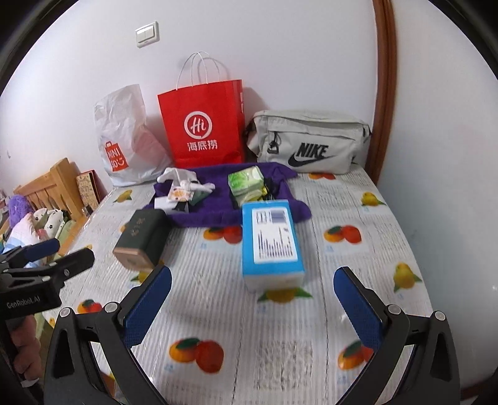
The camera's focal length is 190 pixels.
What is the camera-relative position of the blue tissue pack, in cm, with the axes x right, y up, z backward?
(2.8, -7.0, -26.8)
